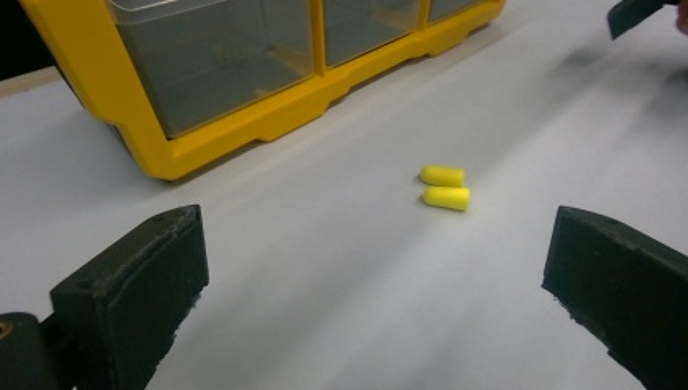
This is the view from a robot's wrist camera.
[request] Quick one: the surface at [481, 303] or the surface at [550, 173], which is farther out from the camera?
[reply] Farther: the surface at [550, 173]
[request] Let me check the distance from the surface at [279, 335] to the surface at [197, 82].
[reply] roughly 0.144 meters
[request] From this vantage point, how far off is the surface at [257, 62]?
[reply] 0.221 meters, roughly.
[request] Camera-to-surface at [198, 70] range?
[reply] The camera is 0.195 meters from the surface at [198, 70].
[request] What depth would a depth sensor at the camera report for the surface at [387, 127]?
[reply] I'd estimate 0.258 meters.
